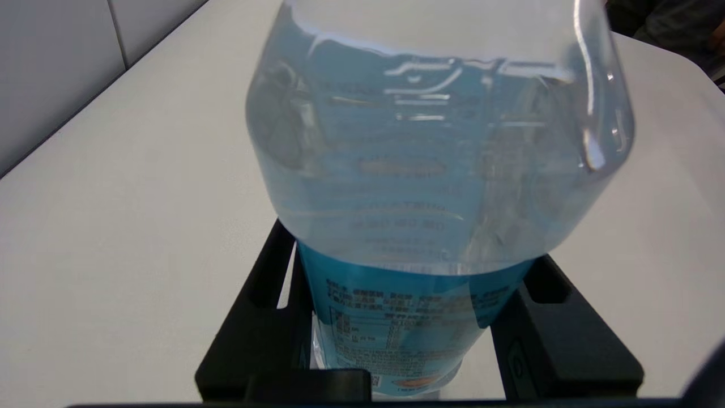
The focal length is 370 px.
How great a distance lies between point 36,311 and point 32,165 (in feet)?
0.267

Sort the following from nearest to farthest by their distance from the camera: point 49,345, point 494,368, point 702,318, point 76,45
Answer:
point 49,345 < point 494,368 < point 76,45 < point 702,318

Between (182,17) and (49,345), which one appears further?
(182,17)

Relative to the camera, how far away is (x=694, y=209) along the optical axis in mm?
293

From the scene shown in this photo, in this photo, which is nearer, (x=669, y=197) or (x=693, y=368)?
(x=693, y=368)

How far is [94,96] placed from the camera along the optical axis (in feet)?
0.717

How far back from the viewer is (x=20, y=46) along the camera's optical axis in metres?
0.166

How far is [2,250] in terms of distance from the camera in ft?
0.500

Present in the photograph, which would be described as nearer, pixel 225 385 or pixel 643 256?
pixel 225 385

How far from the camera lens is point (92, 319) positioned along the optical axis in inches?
5.67

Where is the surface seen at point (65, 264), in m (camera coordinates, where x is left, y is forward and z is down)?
(0.129, 0.155, 0.024)

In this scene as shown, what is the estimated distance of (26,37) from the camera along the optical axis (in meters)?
0.167

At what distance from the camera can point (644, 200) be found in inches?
11.19

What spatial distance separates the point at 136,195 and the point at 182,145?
41mm

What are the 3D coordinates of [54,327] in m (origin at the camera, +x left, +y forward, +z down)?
(0.121, 0.139, 0.046)

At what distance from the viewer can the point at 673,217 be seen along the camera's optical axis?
27.9 centimetres

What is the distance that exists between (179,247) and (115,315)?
38 millimetres

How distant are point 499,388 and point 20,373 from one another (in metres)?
0.187

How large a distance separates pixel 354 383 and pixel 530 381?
0.041 metres

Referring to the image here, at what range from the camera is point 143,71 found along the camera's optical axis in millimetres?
241

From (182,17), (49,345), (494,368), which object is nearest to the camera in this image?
(49,345)

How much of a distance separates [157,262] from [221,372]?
0.117m

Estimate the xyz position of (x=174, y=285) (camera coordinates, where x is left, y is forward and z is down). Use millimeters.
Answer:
(85, 160, 34)
